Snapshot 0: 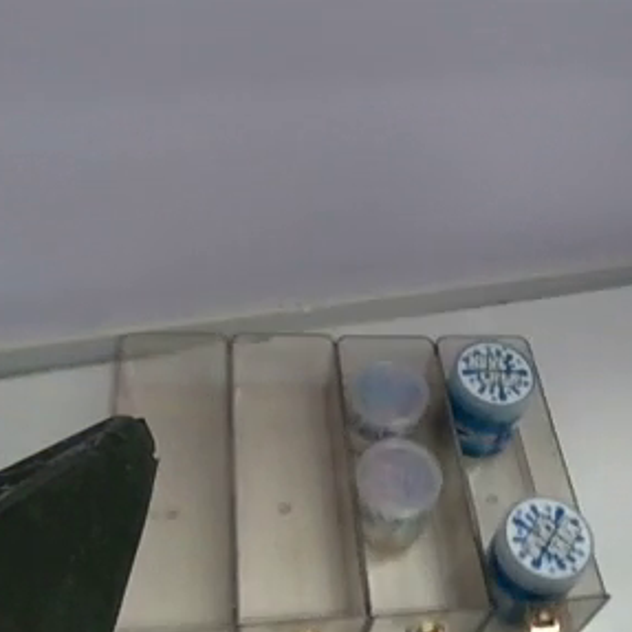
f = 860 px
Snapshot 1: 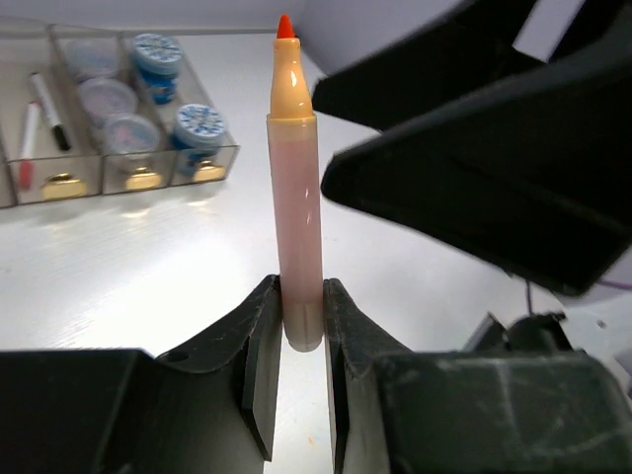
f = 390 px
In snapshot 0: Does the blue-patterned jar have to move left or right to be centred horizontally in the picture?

left

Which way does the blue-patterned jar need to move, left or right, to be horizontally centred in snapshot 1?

right

